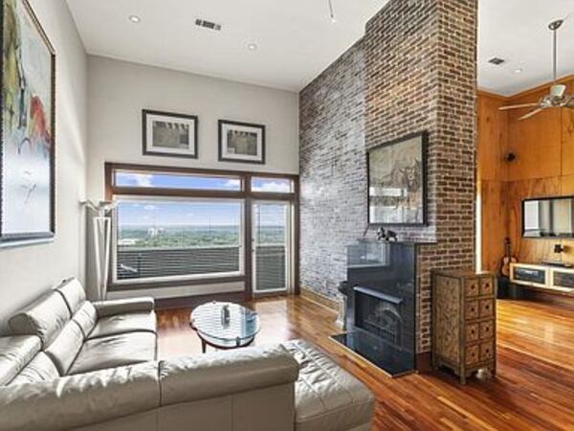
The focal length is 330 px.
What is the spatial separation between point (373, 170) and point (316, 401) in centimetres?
313

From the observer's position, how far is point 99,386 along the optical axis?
1312mm

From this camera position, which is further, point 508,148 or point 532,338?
point 508,148

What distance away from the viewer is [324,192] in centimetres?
568

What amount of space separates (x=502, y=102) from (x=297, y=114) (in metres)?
4.21

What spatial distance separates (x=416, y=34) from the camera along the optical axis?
3.52 meters

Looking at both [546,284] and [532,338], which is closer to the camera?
[532,338]

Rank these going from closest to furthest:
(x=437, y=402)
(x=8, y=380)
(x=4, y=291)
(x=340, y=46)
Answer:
(x=8, y=380), (x=4, y=291), (x=437, y=402), (x=340, y=46)

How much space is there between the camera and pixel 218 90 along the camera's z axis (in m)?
5.91

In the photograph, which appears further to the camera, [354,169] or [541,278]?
[541,278]

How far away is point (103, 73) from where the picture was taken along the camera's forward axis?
17.0 ft

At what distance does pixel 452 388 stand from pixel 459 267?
3.71ft

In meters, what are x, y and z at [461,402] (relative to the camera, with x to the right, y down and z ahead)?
(1.36, 1.46, 2.59)

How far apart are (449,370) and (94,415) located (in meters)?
3.05

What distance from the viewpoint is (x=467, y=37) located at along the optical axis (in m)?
3.42

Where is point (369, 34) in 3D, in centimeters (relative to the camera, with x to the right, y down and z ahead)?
(108, -236, 432)

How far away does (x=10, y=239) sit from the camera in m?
2.13

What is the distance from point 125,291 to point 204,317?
103 inches

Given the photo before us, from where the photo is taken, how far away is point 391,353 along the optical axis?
11.4 feet

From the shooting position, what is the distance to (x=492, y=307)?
3.08 meters

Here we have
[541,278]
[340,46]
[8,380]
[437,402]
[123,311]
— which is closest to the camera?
[8,380]

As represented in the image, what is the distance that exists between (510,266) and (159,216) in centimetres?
657

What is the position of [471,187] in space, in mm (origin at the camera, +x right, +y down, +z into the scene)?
(1894, -290, 3406)
